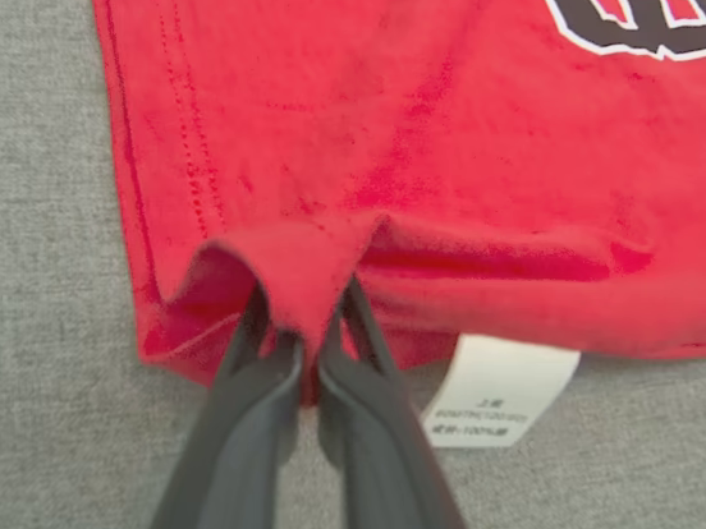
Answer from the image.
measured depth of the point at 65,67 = 13.7 cm
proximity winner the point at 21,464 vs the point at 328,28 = the point at 21,464
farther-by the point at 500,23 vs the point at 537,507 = 3.8 cm
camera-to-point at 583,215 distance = 17.0 cm
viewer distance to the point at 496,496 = 14.5 cm
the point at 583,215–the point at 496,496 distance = 7.5 cm
